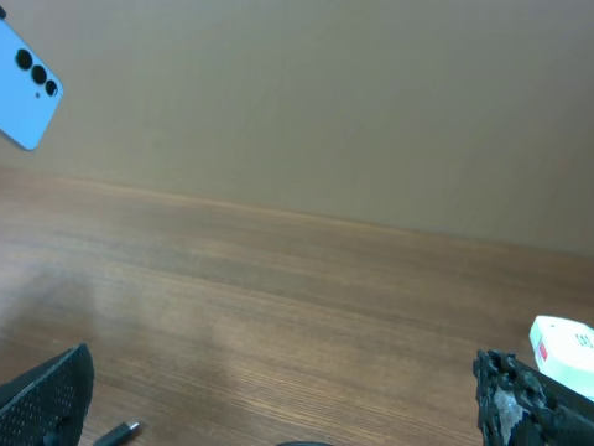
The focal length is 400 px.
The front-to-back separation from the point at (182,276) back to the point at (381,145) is 11.7 cm.
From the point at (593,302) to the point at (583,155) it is 19.3 cm.
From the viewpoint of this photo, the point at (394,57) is 54.0 cm away.
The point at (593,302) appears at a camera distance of 46.7 cm.
